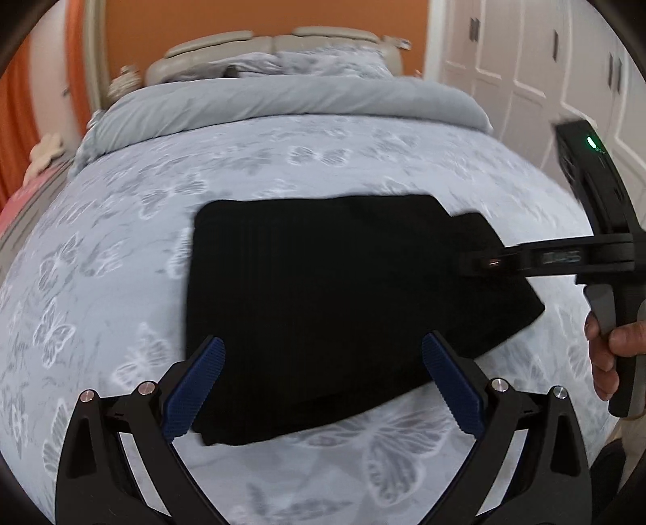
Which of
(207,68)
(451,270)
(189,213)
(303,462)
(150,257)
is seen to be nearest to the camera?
(303,462)

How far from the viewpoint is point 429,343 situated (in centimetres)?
10.7

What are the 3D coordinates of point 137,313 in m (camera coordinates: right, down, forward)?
(-0.200, 0.055, 0.212)

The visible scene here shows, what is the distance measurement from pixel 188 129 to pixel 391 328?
0.903 m

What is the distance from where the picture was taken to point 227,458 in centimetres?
13.1

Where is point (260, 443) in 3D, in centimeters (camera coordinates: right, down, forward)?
(-4.5, 13.2, 14.3)

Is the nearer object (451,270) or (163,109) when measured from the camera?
(451,270)

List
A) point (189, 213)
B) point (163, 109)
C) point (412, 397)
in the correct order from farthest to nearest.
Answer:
point (163, 109) > point (189, 213) > point (412, 397)

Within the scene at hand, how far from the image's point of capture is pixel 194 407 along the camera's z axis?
75 millimetres

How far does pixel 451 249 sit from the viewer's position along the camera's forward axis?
0.790ft

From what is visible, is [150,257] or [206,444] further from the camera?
[150,257]

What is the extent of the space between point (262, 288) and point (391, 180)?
1.020ft

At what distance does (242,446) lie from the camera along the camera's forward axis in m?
0.140

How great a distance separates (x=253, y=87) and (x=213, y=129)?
21.8cm

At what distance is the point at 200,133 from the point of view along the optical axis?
0.646m

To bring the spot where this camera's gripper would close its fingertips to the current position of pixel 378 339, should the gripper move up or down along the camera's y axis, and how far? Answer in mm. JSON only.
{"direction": "down", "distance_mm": 27}

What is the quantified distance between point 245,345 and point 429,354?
131 mm

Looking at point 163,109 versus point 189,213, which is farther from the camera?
point 163,109

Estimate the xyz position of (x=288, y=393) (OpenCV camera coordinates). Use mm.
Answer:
(-23, 93, 158)

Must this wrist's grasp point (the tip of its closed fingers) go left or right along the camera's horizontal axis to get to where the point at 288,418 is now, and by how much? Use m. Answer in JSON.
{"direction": "left", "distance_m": 0.023}

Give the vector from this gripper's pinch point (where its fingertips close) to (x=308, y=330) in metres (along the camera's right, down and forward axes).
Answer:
(-0.010, 0.018, 0.058)

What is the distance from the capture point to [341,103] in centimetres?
72.6

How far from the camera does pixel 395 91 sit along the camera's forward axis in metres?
0.719

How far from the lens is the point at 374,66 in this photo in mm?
1076

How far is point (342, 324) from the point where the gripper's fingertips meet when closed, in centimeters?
6.6

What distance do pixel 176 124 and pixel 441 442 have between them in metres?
1.035

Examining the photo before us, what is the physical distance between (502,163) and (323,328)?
74.4 centimetres
